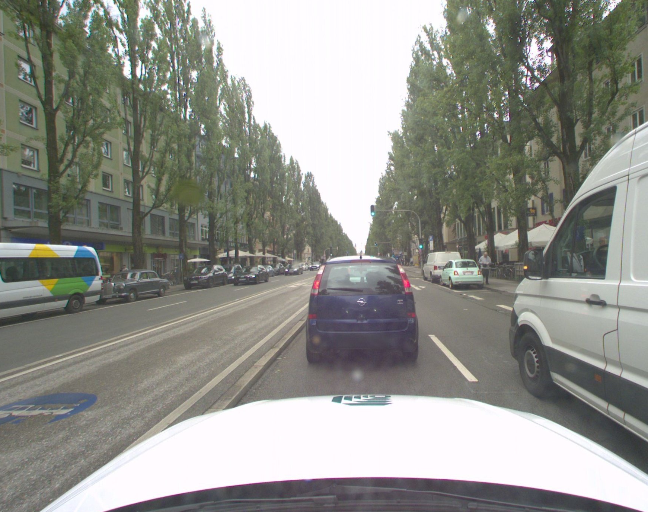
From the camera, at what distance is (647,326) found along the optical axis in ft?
7.01

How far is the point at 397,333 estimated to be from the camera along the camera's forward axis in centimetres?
495

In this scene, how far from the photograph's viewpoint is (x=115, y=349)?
21.6 ft

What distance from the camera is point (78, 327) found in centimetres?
1057

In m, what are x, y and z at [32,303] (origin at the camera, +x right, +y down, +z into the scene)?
(-9.43, 1.53, 12.76)

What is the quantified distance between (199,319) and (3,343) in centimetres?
409

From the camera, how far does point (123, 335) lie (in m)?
7.94

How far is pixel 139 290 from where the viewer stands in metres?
18.8

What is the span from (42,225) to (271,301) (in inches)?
784

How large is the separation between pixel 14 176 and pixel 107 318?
1957cm

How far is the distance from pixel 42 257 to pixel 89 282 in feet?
7.22

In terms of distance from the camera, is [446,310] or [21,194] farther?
[21,194]

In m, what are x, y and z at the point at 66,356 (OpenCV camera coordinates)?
(-4.10, 1.60, 6.25)

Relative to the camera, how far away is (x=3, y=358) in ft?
23.1

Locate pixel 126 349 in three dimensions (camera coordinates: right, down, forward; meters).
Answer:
(-3.26, 1.56, 6.40)

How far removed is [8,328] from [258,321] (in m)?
8.16

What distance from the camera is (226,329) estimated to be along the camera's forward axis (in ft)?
26.1

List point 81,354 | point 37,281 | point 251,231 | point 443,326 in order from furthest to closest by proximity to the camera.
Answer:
point 251,231 > point 37,281 > point 443,326 > point 81,354

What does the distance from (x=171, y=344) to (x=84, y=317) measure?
8.26m

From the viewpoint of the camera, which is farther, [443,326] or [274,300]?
[274,300]

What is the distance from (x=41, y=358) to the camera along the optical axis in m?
6.81

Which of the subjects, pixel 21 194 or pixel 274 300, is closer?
pixel 274 300

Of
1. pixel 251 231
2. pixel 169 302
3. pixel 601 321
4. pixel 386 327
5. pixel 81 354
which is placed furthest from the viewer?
pixel 251 231
